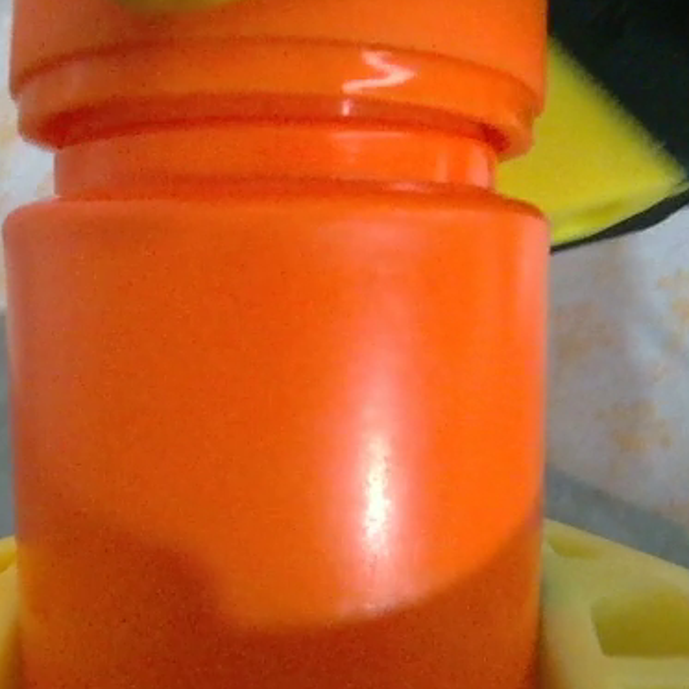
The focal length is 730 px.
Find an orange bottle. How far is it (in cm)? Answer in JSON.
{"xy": [270, 398], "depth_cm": 5.2}
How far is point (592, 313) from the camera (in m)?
0.601
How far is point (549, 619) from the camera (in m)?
0.064
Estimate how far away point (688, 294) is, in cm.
56.9
